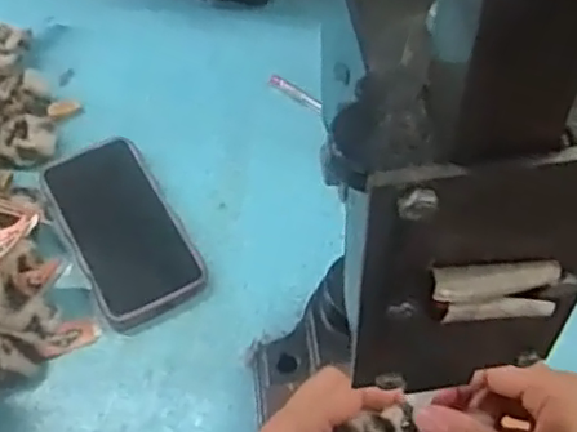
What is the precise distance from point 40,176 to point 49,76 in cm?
11.3

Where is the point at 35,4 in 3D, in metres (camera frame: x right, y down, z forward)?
(-0.249, -0.209, 0.786)

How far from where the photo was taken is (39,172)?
66.0 cm

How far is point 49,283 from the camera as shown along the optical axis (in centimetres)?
58.3

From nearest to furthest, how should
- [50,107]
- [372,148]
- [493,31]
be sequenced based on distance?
[493,31]
[372,148]
[50,107]

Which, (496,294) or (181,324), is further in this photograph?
(181,324)

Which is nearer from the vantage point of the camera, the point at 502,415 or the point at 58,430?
the point at 502,415

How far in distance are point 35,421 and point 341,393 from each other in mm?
237

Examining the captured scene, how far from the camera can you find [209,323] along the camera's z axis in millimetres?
576

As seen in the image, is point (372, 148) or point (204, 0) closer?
point (372, 148)

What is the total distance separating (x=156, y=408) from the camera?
539 mm

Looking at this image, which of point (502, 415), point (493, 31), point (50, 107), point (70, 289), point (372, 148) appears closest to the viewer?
point (493, 31)

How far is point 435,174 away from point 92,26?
644 millimetres

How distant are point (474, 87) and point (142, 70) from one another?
595mm

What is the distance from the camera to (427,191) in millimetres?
204

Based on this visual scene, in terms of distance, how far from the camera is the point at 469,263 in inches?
9.33

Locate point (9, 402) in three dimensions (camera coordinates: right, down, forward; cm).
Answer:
(-19.1, 12.8, 54.3)

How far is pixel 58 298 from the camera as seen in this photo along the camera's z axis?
58.9cm

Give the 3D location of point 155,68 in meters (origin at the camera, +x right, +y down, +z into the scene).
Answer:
(-0.125, -0.138, 0.744)

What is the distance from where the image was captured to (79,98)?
709mm

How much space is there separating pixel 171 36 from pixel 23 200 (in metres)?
0.241

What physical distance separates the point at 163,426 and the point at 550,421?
26.8cm

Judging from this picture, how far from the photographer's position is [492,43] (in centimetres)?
17.4
